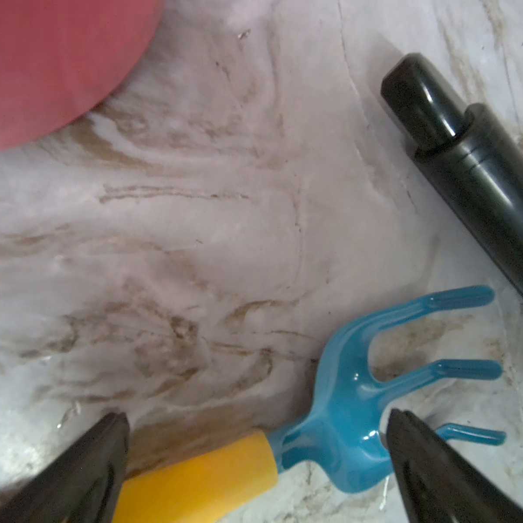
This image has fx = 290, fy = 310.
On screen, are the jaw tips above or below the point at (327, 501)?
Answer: above
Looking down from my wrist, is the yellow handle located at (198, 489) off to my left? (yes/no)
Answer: yes
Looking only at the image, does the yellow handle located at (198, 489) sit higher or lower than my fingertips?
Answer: lower
